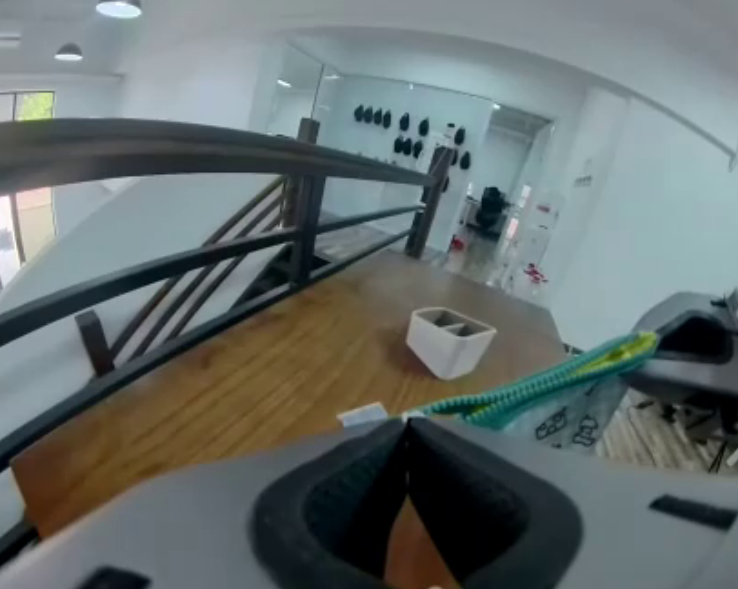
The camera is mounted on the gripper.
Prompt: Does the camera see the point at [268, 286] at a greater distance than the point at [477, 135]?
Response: Nope

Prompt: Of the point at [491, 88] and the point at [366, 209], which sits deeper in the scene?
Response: The point at [366, 209]

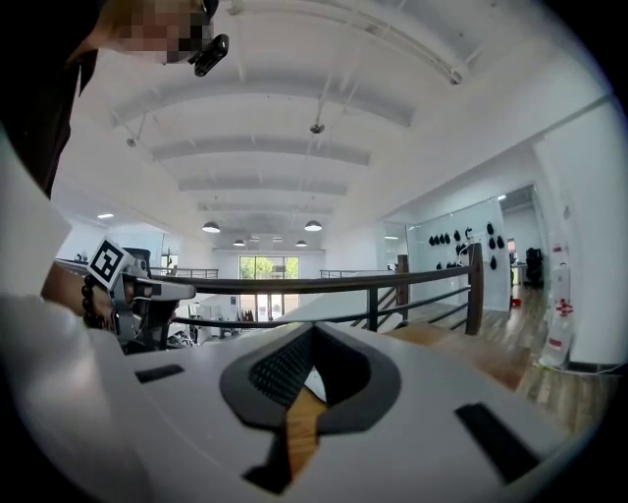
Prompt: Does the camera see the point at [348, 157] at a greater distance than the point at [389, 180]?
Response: Yep

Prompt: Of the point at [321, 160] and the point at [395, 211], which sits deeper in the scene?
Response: The point at [321, 160]

